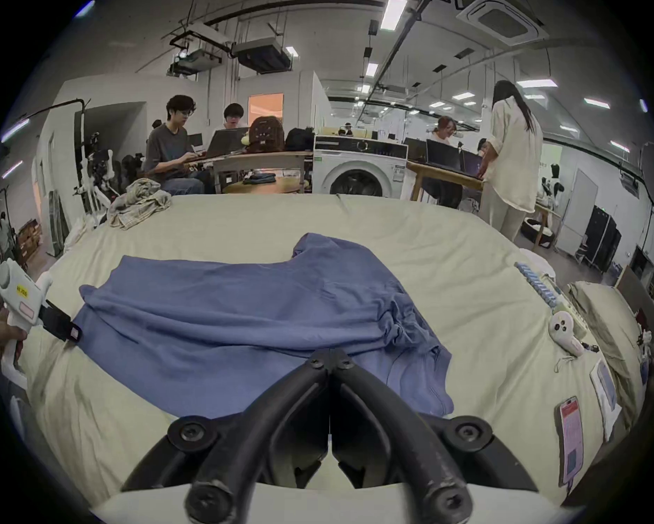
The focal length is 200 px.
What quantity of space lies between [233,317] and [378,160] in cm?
117.8

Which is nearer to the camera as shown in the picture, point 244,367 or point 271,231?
point 244,367

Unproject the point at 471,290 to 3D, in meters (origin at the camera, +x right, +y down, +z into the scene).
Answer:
(0.293, 0.056, 0.331)

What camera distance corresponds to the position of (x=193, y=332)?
22.2cm

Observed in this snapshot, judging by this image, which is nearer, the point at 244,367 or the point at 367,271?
the point at 244,367

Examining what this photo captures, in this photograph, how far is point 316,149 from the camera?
1.094m

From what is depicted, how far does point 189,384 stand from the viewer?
0.537ft

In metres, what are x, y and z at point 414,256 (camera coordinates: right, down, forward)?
(0.200, -0.013, 0.425)

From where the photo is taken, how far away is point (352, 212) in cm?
63.9

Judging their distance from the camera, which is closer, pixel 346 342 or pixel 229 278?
pixel 346 342

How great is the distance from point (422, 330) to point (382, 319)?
0.059 meters

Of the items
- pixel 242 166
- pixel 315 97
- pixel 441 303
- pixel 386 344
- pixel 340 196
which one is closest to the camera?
pixel 386 344

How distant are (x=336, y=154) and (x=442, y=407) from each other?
4.076 ft

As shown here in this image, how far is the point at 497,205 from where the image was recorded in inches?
34.86

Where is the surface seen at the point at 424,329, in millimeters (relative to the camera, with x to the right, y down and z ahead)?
(135, 93, 244)

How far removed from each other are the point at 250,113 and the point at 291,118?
131.5 cm

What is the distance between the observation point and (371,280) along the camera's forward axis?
0.336m

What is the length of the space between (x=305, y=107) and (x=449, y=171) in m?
5.428

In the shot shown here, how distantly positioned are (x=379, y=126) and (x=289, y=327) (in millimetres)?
7827

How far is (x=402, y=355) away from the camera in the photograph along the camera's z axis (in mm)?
221

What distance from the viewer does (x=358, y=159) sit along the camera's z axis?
110.1 centimetres

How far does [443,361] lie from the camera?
20.5 centimetres

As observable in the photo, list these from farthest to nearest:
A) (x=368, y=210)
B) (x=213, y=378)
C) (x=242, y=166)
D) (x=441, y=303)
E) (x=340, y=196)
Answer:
(x=242, y=166) > (x=340, y=196) > (x=368, y=210) > (x=441, y=303) > (x=213, y=378)
